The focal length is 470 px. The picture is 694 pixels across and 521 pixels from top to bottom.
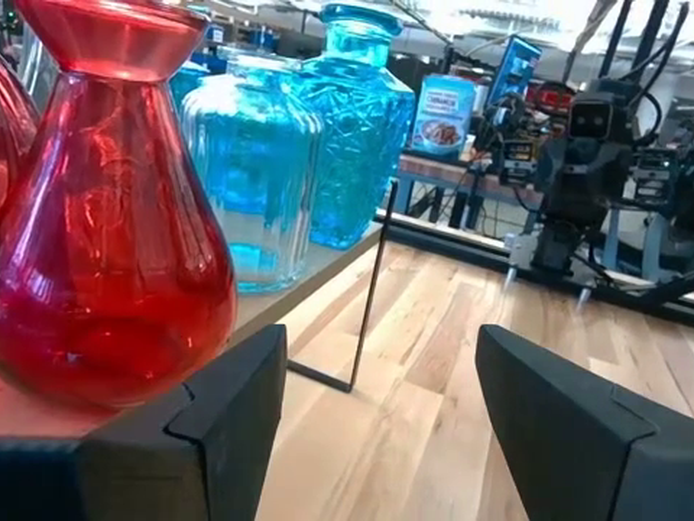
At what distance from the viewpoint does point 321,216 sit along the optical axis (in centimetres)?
26.9

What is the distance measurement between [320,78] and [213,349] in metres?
0.165

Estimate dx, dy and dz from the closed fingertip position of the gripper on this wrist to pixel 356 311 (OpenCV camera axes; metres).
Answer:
(0.000, 0.037, 0.416)

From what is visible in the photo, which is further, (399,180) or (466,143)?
(466,143)

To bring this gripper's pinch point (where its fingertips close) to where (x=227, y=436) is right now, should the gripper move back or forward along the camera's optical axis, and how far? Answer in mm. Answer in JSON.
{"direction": "back", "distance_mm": 43}

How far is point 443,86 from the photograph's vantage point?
1889 mm

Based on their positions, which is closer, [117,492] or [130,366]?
[117,492]

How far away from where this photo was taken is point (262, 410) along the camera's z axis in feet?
0.276

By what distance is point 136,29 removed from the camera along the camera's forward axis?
101mm

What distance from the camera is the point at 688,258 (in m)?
2.120

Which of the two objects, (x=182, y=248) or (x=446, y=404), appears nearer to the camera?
(x=182, y=248)

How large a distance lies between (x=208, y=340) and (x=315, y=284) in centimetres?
11.2

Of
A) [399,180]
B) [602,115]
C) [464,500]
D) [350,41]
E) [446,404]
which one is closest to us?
[350,41]

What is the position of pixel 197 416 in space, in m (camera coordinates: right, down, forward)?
(-0.020, 0.021, 0.063)

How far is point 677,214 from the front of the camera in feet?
6.378

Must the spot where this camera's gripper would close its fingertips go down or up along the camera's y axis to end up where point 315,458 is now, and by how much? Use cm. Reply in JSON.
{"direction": "down", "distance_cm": 11.4}

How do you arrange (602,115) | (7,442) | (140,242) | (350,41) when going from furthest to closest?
(602,115)
(350,41)
(140,242)
(7,442)

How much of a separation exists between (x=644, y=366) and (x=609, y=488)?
0.553 meters

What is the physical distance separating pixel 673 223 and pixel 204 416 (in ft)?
8.364

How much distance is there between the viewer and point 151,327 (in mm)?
121

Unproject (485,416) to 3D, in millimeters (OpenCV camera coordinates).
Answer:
(115, 130, 390)

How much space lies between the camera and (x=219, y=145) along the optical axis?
0.603ft

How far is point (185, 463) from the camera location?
0.053m

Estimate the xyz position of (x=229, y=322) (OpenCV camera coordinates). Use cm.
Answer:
(-3.6, 1.9, 14.2)

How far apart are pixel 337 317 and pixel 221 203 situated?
329 mm

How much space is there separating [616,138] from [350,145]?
1.360 feet

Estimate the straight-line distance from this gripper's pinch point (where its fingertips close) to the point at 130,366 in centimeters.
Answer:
6.7
